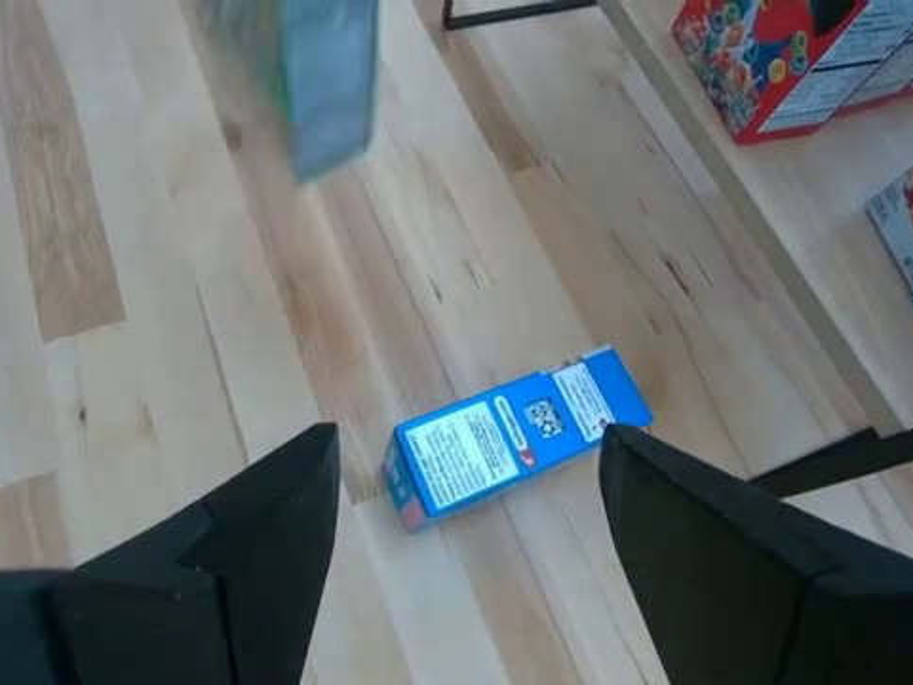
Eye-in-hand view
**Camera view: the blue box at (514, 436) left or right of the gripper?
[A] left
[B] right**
B

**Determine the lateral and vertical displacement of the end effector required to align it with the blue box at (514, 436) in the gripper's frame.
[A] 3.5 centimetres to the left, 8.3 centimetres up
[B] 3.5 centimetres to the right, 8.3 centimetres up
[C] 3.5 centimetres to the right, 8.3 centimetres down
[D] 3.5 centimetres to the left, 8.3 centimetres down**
C

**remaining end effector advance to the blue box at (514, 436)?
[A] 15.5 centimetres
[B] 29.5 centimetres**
A

